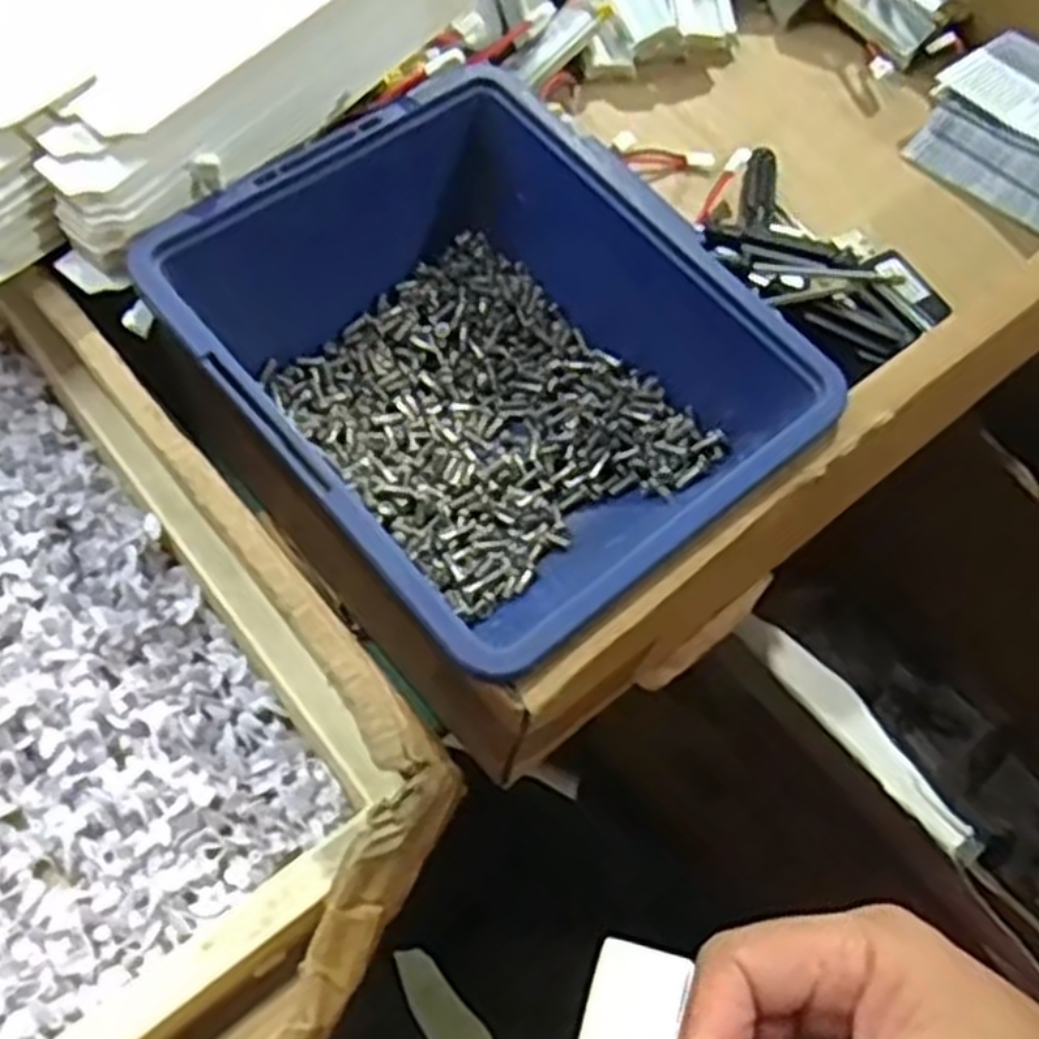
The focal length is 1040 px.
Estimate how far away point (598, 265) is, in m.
0.24
